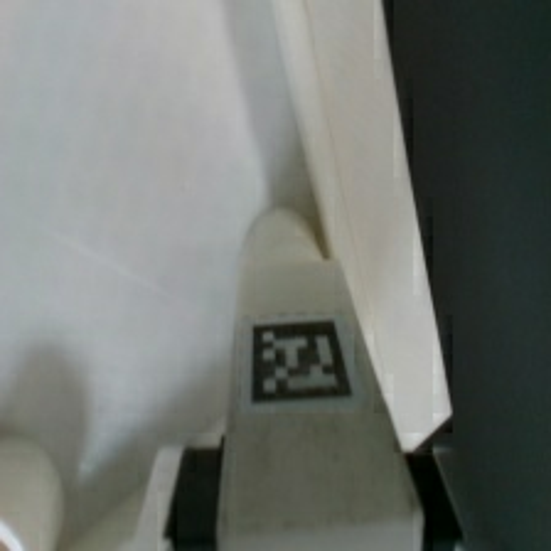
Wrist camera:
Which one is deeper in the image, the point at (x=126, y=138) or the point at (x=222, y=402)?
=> The point at (x=222, y=402)
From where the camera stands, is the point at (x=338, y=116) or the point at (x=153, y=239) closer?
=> The point at (x=338, y=116)
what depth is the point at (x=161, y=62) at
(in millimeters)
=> 133 millimeters
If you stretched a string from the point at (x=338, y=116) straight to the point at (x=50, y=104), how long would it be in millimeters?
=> 96 millimeters
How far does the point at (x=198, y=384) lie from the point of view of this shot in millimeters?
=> 156 millimeters
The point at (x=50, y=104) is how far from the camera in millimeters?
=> 131 millimeters
